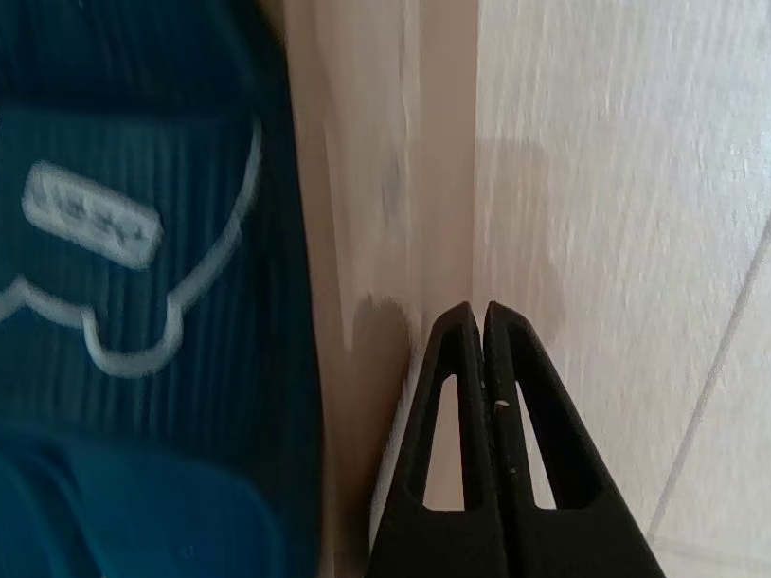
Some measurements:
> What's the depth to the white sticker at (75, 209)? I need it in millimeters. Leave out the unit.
155
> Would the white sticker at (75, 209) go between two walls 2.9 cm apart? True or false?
True.
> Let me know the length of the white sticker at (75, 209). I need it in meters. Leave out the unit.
0.036
